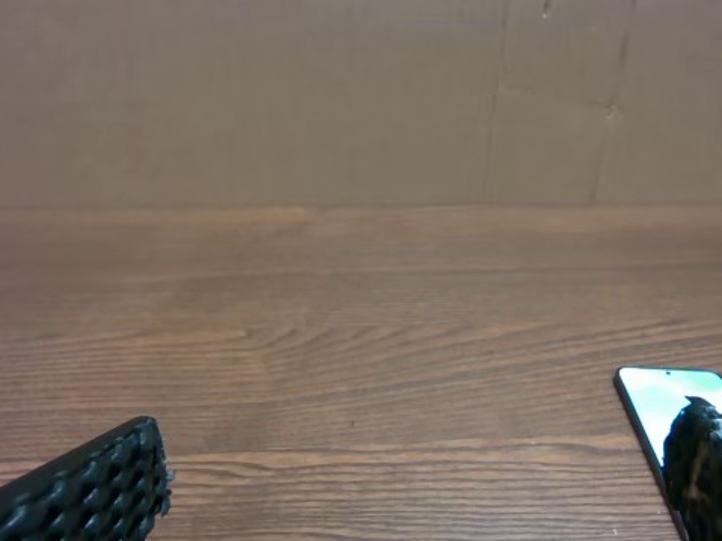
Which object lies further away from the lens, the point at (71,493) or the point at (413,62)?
the point at (413,62)

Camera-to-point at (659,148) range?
58.2 centimetres

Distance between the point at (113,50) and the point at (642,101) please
60.2 centimetres

